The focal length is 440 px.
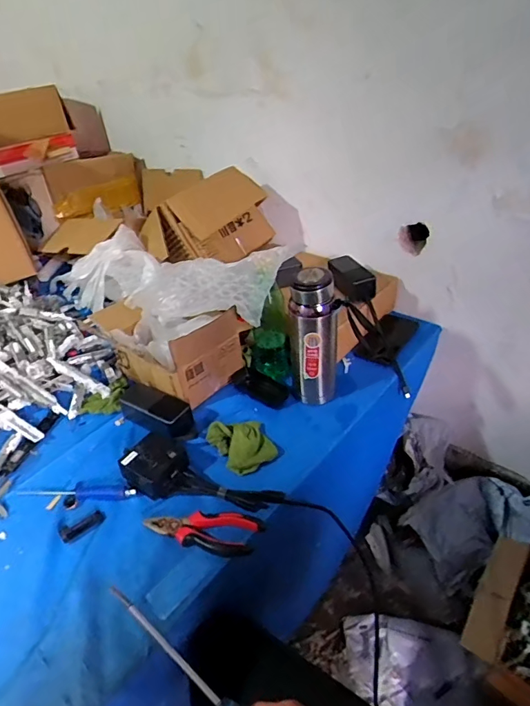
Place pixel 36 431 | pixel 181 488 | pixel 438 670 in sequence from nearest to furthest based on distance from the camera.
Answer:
1. pixel 181 488
2. pixel 36 431
3. pixel 438 670

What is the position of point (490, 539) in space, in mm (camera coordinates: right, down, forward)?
(520, 431, 1022)

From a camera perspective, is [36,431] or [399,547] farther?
[399,547]

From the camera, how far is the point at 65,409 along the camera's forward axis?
0.807 m

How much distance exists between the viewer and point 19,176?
1180mm

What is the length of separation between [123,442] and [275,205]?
0.673 meters

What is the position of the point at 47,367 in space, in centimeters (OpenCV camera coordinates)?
(-42.2, 2.7, 85.9)

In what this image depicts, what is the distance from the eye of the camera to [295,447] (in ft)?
2.418

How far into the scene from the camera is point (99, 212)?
3.723ft

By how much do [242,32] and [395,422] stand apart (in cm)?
92.1

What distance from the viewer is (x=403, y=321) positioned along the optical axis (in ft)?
3.051

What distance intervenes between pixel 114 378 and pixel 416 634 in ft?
2.869

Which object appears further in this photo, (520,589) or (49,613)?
(520,589)

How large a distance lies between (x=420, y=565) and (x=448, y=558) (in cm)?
6.6

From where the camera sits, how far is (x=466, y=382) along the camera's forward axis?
972mm

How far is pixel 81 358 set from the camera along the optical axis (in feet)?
3.034

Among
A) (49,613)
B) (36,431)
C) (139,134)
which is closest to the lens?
(49,613)

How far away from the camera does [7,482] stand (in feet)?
2.274

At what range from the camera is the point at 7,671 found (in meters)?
0.480

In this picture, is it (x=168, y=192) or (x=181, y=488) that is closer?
(x=181, y=488)

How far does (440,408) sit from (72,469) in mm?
803

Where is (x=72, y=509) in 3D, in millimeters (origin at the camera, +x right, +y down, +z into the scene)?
(-281, 227, 645)

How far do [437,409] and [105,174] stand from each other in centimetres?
112.2
